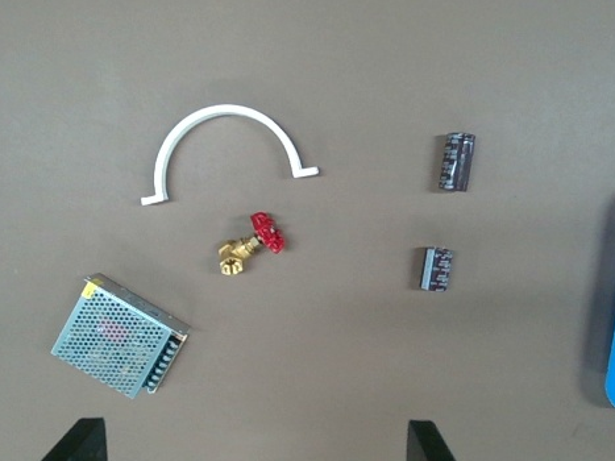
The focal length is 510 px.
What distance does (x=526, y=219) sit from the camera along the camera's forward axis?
595 millimetres

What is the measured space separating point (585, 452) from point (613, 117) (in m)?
0.401

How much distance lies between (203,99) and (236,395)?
353 mm

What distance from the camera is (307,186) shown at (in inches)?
23.16

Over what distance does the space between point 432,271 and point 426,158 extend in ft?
0.421

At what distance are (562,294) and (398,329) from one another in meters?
0.197

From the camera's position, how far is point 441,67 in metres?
0.577

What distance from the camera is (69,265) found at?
0.594 m

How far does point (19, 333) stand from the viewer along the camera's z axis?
60.2 centimetres

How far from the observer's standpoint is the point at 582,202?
1.948ft

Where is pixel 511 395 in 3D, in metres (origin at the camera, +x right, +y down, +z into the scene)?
(0.247, 0.201, 0.616)

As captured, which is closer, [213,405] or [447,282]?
[447,282]

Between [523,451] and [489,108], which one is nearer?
[489,108]

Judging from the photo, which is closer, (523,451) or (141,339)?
(141,339)

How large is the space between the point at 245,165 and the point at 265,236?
91mm

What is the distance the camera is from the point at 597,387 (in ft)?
2.021

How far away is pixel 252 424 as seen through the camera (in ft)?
2.025

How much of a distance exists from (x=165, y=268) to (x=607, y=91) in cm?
53.8

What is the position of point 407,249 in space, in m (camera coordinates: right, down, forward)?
(0.115, 0.023, 0.597)

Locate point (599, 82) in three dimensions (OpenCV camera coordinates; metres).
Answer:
(0.322, -0.163, 0.581)

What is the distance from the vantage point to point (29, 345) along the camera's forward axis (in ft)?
1.980
